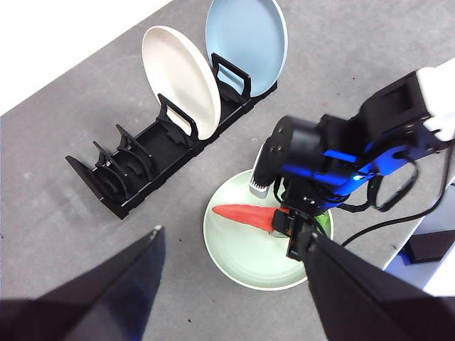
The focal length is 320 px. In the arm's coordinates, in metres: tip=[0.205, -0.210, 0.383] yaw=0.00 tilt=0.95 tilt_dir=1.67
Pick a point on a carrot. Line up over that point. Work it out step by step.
Carrot: pixel (238, 214)
Where the gripper would land: below the picture
Gap right in the picture ≈ -0.037 m
Gap up in the picture ≈ 0.176 m
Picture right, in the arm's axes = (cos(yaw), sin(yaw)) = (cos(0.00), sin(0.00)) = (1.000, 0.000)
Picture up, in the arm's axes = (-sin(yaw), cos(yaw)) = (0.000, 1.000)
Move = gap right × picture right + gap up × picture up = -0.037 × (1.000, 0.000) + 0.176 × (0.000, 1.000) = (-0.037, 0.176) m
New position = tip + move = (0.205, -0.210) + (-0.037, 0.176) = (0.168, -0.034) m
Distance to move = √((-0.037)² + 0.176²) = 0.180 m
Lined up before moving (within 0.02 m)? 0.180 ≥ 0.02, so no
